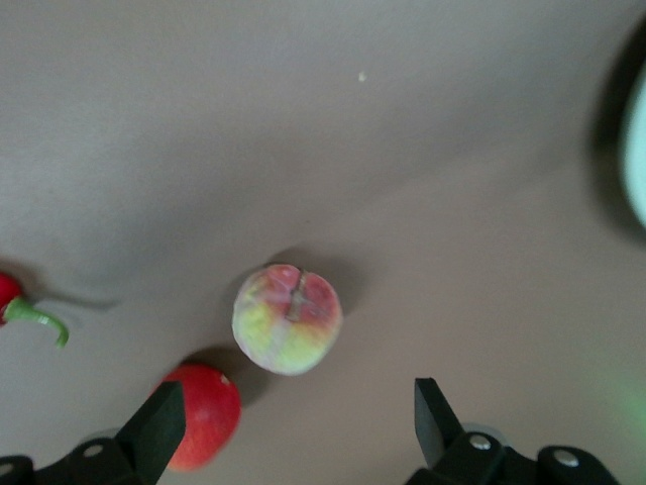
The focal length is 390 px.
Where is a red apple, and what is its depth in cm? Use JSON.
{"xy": [202, 413], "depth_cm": 28.7}
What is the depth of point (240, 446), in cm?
38.2
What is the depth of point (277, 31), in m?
0.237
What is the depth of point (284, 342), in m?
0.249
